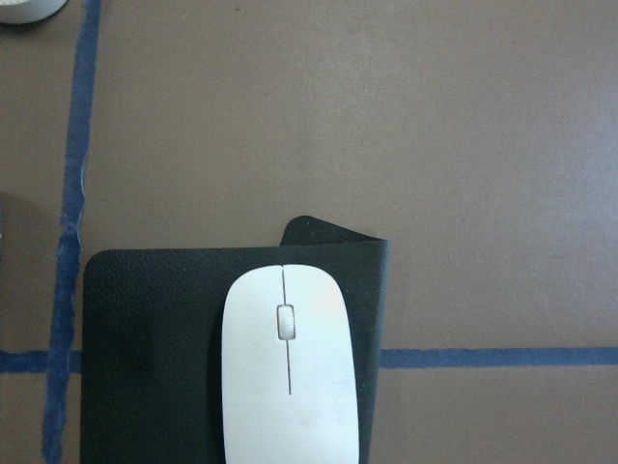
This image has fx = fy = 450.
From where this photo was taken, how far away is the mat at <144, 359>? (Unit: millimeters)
205 mm.

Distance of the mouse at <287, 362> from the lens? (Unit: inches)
7.7 in.

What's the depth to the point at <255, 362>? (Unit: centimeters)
19.5 cm.

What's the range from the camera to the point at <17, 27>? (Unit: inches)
8.6 in.

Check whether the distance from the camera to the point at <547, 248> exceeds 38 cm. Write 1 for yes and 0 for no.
0

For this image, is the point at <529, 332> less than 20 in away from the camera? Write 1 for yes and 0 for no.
1

